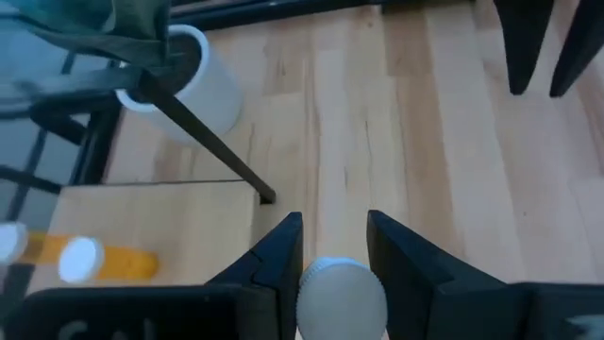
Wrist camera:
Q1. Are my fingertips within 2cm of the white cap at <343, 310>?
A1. nope

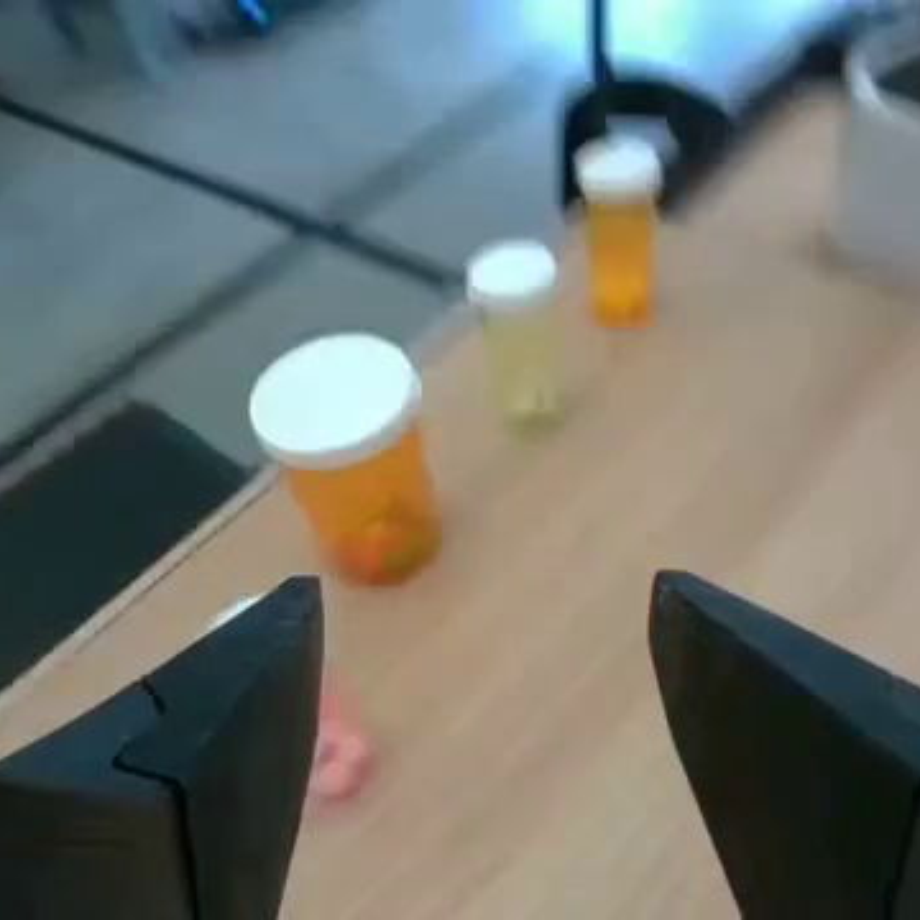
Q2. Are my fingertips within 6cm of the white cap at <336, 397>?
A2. nope

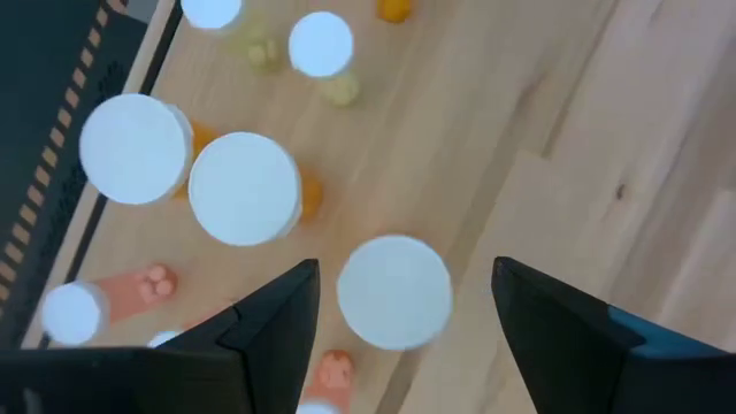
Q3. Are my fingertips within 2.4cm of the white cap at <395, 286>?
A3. nope

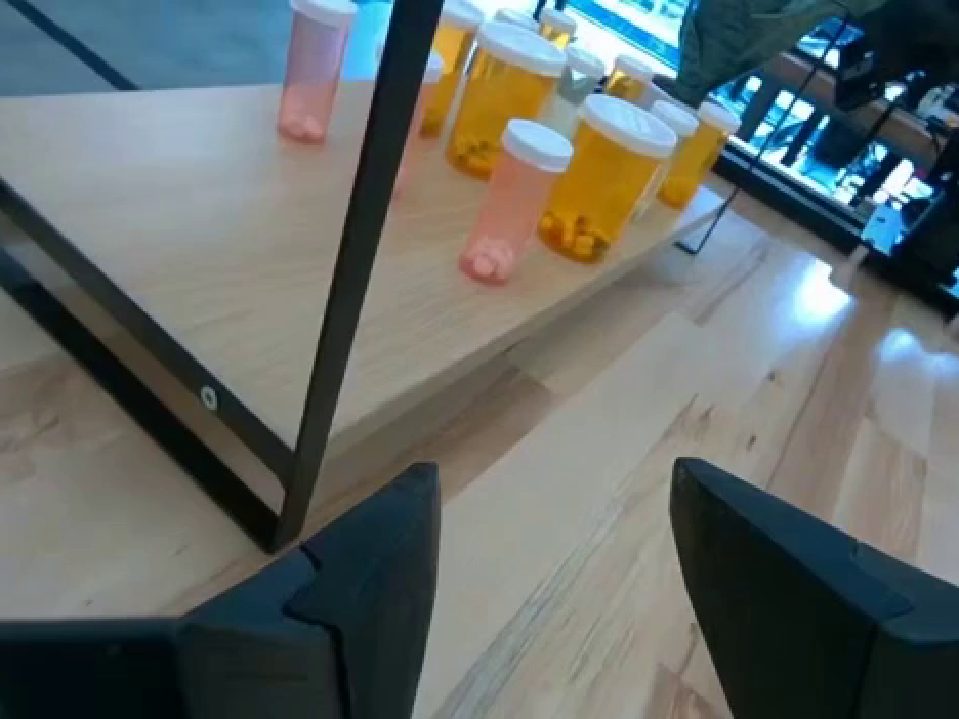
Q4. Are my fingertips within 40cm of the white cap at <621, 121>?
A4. yep

